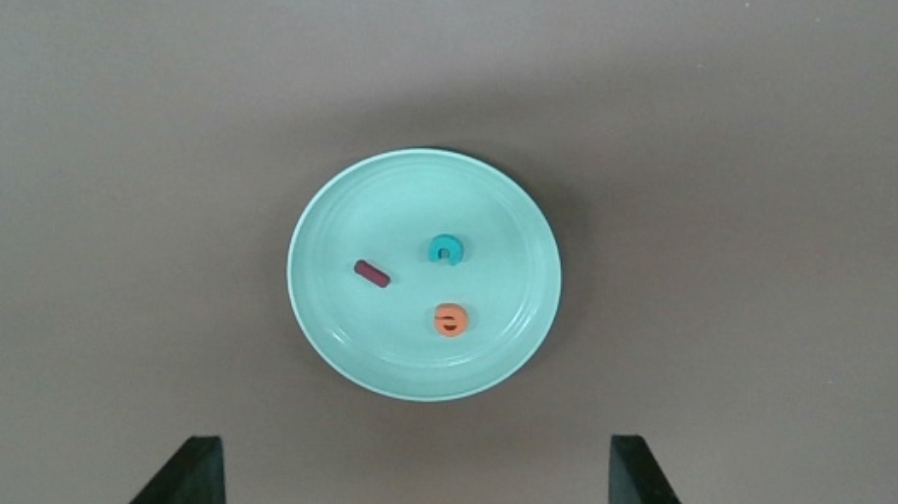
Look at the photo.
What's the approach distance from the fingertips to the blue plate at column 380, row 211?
322 millimeters
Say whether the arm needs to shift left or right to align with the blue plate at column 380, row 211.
Left
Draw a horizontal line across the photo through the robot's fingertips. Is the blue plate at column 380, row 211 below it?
No
